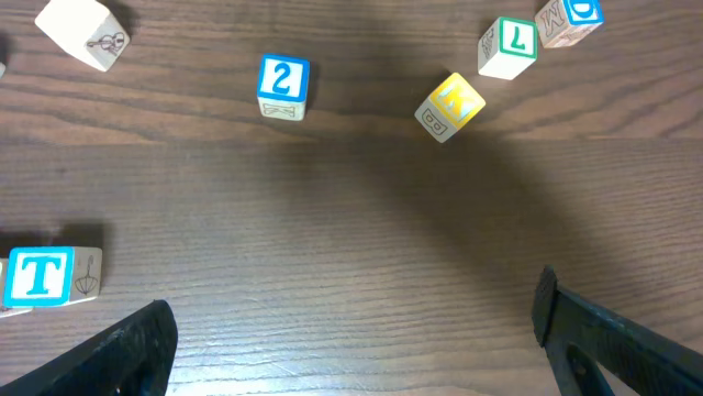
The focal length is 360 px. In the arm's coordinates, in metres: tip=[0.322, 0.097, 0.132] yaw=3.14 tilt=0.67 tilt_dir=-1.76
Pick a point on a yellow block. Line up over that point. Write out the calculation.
Yellow block: at (455, 97)
Spot straight below the gripper: (317, 299)
Gap right in the image ≈ 0.086 m
Gap up in the image ≈ 0.131 m
Image right, in the arm's axes = (cos(yaw), sin(yaw)) = (cos(3.14), sin(3.14)) = (-1.000, 0.002)
Image up, in the arm's axes = (-sin(yaw), cos(yaw)) = (-0.002, -1.000)
Move = gap right × image right + gap up × image up = 0.086 × (-1.000, 0.002) + 0.131 × (-0.002, -1.000) = (-0.086, -0.131) m
Goal = tip + move = (0.322, 0.097) + (-0.086, -0.131) = (0.236, -0.034) m
Length of the move = √((-0.086)² + (-0.131)²) = 0.157 m
Already lined up (within 0.02 m)? 0.157 ≥ 0.02, so no
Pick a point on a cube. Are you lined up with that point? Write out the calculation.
Cube: at (509, 40)
Spot straight below the gripper: (317, 299)
Gap right in the image ≈ 0.129 m
Gap up in the image ≈ 0.179 m
Image right, in the arm's axes = (cos(yaw), sin(yaw)) = (cos(3.14), sin(3.14)) = (-1.000, 0.002)
Image up, in the arm's axes = (-sin(yaw), cos(yaw)) = (-0.002, -1.000)
Move = gap right × image right + gap up × image up = 0.129 × (-1.000, 0.002) + 0.179 × (-0.002, -1.000) = (-0.129, -0.179) m
Goal = tip + move = (0.322, 0.097) + (-0.129, -0.179) = (0.193, -0.082) m
Length of the move = √((-0.129)² + (-0.179)²) = 0.221 m
Lined up (within 0.02 m)? 0.221 ≥ 0.02, so no
